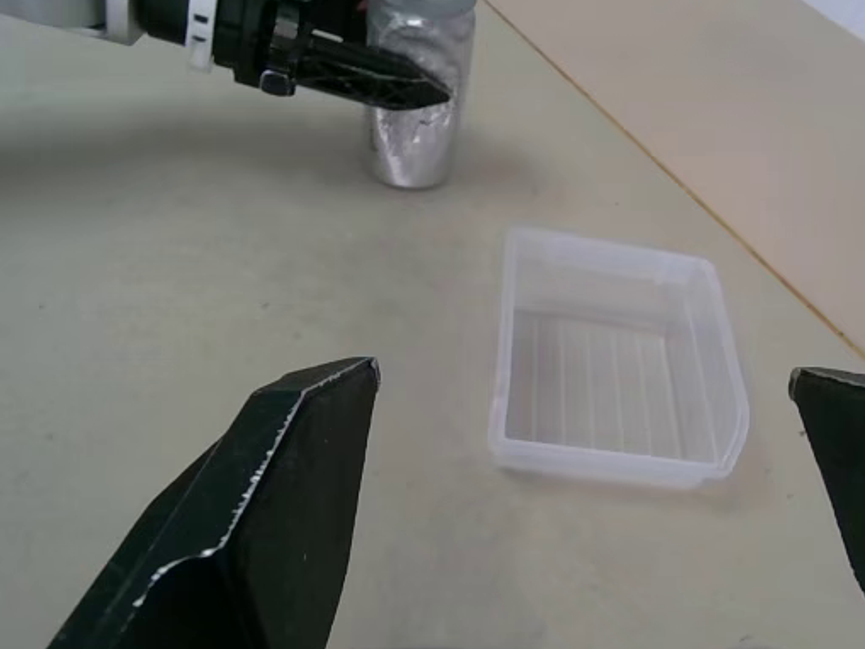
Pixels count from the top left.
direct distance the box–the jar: 148 millimeters
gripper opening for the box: 104 millimeters
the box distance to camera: 310 millimeters
